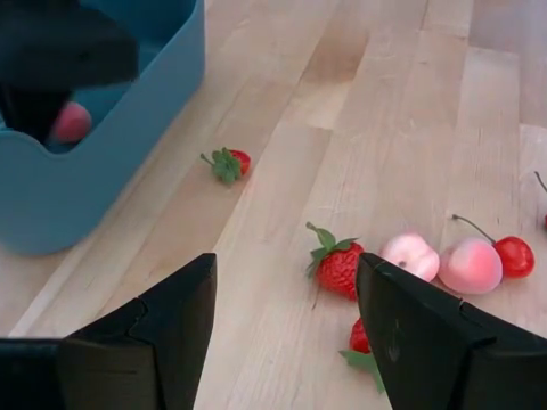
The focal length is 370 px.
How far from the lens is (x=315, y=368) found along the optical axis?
205 millimetres

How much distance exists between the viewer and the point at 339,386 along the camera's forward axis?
200mm

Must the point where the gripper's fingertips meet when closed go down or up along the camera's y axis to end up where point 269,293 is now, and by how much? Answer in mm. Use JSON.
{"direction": "down", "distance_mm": 35}

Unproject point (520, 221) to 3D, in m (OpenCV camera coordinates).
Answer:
(0.168, 0.011, 0.260)

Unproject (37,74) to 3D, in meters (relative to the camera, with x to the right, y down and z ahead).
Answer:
(-0.103, -0.057, 0.154)

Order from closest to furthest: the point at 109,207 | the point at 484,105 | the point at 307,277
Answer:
1. the point at 307,277
2. the point at 109,207
3. the point at 484,105

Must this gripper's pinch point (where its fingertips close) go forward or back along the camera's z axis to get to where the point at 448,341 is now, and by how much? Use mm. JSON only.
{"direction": "back", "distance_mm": 47}

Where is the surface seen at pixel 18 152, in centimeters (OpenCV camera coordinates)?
(-12.0, -2.5, 16.6)

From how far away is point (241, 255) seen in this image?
9.66 inches

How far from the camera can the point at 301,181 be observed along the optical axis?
0.923 feet

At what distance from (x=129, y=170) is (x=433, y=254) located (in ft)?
0.69

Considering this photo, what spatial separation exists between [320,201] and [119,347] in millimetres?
225

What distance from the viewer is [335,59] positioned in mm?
368

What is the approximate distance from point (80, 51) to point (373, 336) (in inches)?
6.51

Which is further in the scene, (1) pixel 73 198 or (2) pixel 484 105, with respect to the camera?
(2) pixel 484 105

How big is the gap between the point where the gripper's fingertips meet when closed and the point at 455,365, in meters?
0.06

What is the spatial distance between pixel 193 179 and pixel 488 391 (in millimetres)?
252

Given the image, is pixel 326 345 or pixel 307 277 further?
pixel 307 277

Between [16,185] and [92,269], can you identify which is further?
[92,269]

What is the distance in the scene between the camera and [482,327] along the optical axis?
0.213 feet

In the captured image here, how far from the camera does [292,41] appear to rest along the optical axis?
388 mm

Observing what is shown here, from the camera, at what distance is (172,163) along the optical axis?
0.29 meters

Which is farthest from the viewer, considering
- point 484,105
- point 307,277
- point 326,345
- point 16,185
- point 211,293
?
point 484,105

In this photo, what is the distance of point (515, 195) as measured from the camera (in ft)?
0.89

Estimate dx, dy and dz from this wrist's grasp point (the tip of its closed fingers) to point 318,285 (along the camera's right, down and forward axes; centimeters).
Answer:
(2.4, 3.0, 12.4)

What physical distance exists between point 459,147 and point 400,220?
0.295ft

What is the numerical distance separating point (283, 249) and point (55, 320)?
150 millimetres
